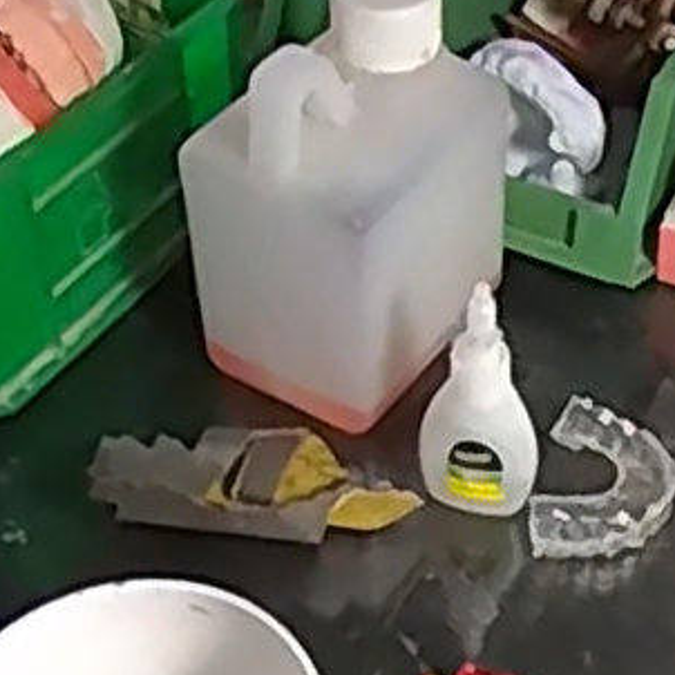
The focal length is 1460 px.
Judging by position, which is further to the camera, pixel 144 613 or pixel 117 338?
pixel 117 338

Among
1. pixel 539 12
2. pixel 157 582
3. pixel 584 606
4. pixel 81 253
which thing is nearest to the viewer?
pixel 157 582

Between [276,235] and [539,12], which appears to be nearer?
[276,235]

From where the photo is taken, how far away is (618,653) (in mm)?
414

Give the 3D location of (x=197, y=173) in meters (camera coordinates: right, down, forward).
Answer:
(-0.041, -0.049, 0.441)

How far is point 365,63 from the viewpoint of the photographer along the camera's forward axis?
43.9 centimetres

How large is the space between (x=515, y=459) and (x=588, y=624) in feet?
0.17

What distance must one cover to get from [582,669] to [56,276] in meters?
0.21

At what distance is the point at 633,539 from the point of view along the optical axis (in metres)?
0.43

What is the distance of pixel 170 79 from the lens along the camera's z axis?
0.50 m

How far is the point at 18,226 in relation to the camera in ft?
1.51

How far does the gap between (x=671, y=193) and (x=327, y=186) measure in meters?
0.15

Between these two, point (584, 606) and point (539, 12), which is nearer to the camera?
point (584, 606)

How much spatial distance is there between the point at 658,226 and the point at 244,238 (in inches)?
6.04

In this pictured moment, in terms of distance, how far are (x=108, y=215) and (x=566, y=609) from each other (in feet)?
0.66

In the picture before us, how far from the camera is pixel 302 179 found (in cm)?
42.1

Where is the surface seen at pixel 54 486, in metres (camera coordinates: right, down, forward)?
(-0.089, 0.047, 0.475)

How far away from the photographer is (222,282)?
0.46 meters

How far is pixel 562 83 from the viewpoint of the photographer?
1.658 feet

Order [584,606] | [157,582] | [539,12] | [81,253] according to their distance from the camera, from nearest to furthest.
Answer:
1. [157,582]
2. [584,606]
3. [81,253]
4. [539,12]

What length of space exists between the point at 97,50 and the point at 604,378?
203mm

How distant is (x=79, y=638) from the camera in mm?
373

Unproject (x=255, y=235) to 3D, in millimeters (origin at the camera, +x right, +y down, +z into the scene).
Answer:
(-24, -31, 441)
